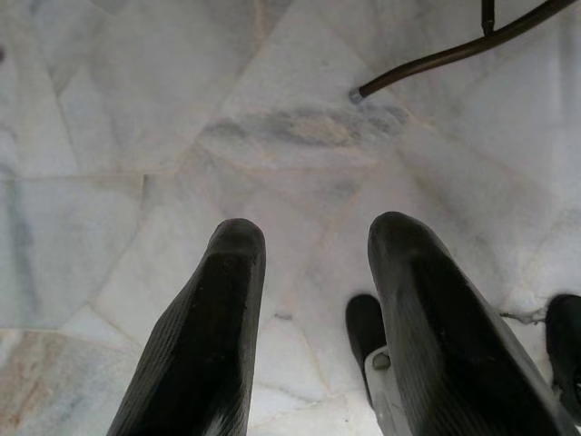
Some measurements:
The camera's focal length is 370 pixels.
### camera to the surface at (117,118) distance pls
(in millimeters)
800 mm

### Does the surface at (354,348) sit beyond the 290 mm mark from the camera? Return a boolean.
true

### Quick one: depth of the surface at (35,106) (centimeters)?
84.4 cm

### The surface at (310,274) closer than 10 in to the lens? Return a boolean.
false

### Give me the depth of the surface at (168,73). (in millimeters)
803 mm

